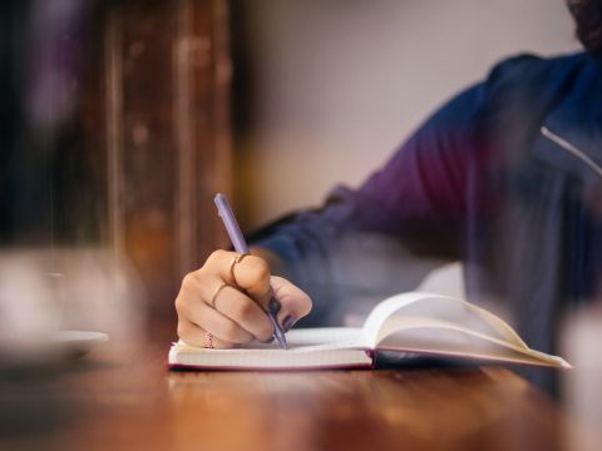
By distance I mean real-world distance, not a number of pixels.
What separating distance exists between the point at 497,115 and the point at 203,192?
567 millimetres

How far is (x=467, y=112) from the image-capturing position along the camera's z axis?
4.74 ft

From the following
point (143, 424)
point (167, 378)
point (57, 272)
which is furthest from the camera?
point (57, 272)

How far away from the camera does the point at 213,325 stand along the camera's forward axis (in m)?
0.73

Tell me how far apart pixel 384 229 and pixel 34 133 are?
0.68 metres

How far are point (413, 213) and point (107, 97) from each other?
0.61m

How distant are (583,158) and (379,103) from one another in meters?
0.38

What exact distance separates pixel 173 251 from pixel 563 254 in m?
0.71

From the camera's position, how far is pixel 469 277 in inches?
57.2

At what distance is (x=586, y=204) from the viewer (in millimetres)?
1349

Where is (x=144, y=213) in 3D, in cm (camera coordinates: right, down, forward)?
(-29, -2, 143)

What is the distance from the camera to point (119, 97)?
1.43 meters

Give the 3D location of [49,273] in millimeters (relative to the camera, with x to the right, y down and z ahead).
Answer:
(-397, 76, 1224)

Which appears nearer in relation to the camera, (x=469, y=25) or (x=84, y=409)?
(x=84, y=409)

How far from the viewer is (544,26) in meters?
1.44

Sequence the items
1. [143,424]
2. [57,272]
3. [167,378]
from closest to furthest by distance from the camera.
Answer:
[143,424], [167,378], [57,272]

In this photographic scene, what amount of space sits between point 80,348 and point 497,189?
0.93m

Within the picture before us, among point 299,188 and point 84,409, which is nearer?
point 84,409

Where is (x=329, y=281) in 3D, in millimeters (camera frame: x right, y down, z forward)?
(52, 102, 1407)

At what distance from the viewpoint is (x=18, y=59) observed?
4.75ft

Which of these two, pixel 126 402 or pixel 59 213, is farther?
pixel 59 213

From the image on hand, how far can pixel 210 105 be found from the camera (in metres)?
1.43

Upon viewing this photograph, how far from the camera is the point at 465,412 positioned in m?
0.51
